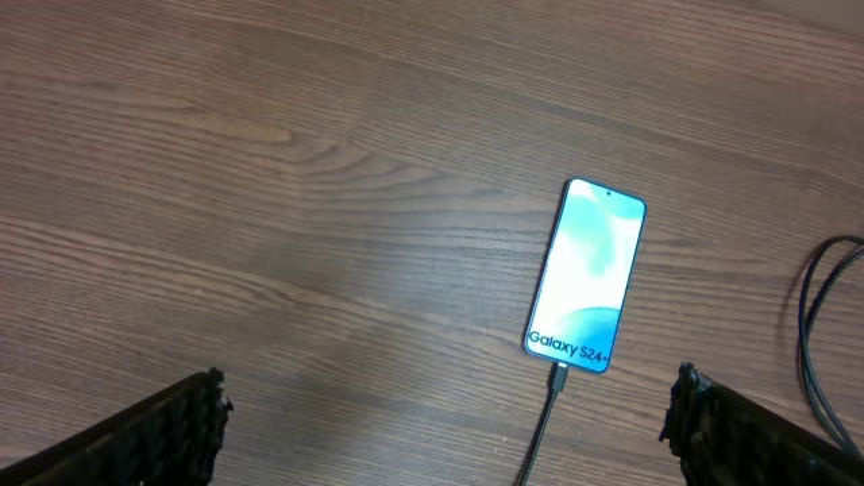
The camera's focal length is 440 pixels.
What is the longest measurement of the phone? About 15.7 cm.
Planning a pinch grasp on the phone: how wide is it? About 7.5 cm.
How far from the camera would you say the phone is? About 36.7 cm.
